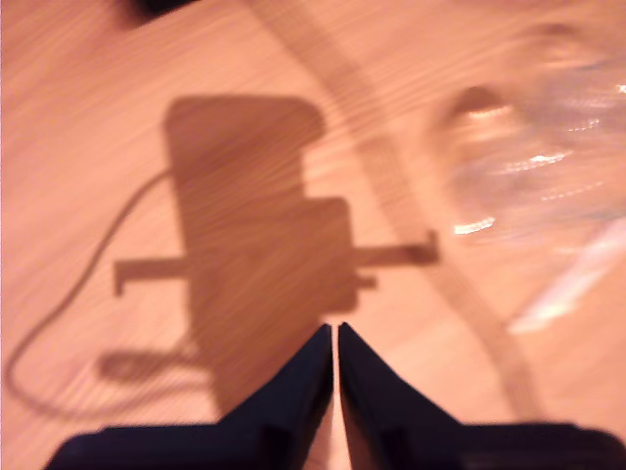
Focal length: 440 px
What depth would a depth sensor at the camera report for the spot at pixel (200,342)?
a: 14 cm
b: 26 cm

b: 26 cm

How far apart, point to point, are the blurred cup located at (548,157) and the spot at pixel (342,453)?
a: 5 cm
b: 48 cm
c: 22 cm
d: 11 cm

c: 22 cm

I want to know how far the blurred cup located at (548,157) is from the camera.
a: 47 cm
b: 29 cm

b: 29 cm

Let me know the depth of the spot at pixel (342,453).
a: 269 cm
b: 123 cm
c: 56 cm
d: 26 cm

d: 26 cm

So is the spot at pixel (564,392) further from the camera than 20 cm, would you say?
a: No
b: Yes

b: Yes

